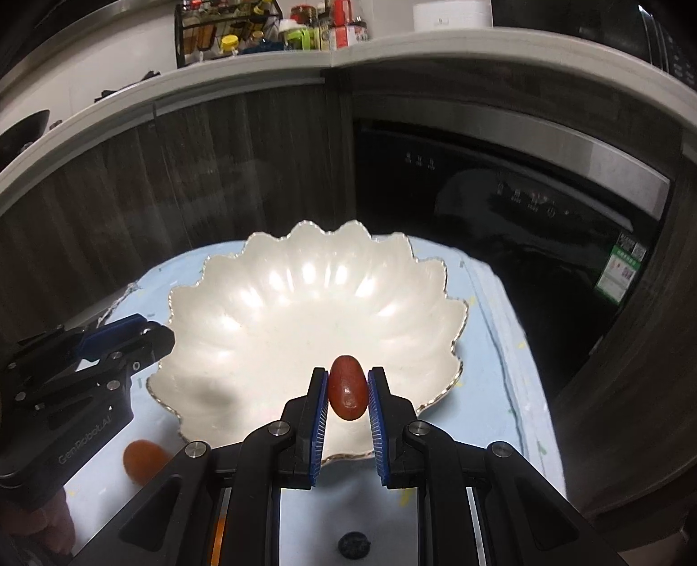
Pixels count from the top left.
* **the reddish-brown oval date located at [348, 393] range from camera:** 0.105 metres.
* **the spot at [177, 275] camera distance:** 0.394 metres.
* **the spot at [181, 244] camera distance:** 0.513 metres.
